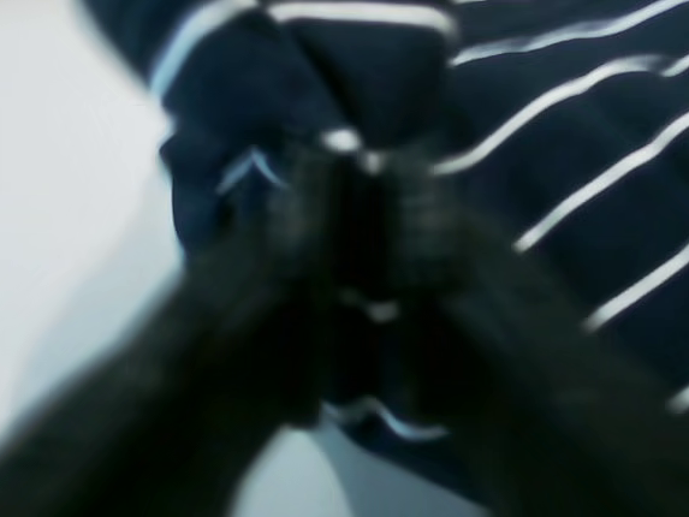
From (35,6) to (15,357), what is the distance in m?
0.145

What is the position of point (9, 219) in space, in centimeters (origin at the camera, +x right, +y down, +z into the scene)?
(-12.6, -1.5, 25.1)

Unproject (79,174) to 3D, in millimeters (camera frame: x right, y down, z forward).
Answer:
(-100, -32, 252)

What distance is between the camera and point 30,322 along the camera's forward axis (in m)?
0.240

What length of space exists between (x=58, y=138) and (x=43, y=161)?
0.010m

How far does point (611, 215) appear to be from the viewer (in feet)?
0.603

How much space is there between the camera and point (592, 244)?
0.600 ft

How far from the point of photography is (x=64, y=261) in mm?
244

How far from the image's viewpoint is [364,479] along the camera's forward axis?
21.2 centimetres

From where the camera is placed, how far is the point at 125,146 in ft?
0.827

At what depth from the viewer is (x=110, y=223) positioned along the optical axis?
245 millimetres

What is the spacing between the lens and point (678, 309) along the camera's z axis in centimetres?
17.3

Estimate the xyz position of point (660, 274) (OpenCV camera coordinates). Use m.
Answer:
(0.087, 0.004, 0.176)

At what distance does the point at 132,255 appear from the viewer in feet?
0.789
